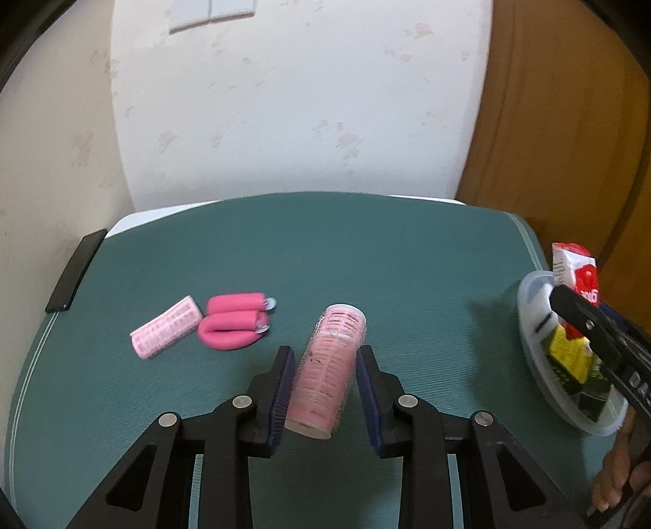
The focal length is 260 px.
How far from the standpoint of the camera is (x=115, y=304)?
0.22 meters

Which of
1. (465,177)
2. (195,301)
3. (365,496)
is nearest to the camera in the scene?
(365,496)

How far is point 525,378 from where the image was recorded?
17.2 cm

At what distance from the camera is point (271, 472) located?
12.5 cm

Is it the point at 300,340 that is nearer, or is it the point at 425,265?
the point at 300,340

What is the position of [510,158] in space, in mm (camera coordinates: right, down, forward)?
(364, -220, 380)

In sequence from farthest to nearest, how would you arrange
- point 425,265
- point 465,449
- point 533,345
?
point 425,265
point 533,345
point 465,449

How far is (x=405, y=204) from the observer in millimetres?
312

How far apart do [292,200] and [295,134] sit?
9.94 inches

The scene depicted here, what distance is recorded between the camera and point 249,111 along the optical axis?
1.392 ft

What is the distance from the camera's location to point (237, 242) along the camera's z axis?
0.27m

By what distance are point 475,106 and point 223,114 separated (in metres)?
0.55

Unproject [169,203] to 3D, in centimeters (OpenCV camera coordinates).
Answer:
(-36.4, -15.1, 51.2)

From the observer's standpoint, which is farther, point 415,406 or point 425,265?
point 425,265

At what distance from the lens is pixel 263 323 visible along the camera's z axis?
0.19 m

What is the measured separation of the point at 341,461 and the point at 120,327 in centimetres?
24.1

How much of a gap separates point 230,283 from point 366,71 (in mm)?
464

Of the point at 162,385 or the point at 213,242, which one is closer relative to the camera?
the point at 162,385

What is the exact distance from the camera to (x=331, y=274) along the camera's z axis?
0.815 ft

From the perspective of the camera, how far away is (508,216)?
333 millimetres

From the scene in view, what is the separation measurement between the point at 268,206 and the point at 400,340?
208 millimetres

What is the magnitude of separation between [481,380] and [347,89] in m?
0.52

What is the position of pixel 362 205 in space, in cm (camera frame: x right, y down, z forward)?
(4.5, -7.1, 30.4)
